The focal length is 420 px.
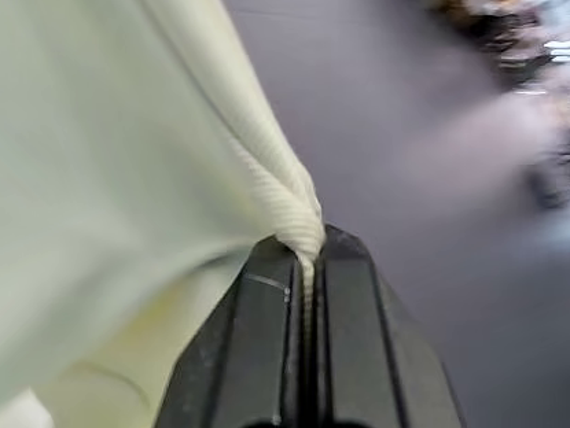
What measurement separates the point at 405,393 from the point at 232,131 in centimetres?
5.6

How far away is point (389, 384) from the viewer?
0.059 meters

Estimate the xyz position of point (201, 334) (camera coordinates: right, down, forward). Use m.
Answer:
(-0.013, 0.019, 0.066)

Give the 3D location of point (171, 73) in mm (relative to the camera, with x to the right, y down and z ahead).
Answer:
(-25, -30, 92)

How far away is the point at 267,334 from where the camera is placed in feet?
0.214

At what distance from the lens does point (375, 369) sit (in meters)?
0.060

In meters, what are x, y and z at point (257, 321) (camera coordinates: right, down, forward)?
(-0.004, 0.017, 0.067)

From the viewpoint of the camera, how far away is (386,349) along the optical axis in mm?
62

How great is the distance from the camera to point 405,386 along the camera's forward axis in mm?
58

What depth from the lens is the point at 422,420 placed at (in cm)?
5.6

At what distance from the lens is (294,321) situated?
68 mm

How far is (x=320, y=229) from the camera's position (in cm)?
8.1

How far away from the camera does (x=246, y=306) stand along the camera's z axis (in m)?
0.069
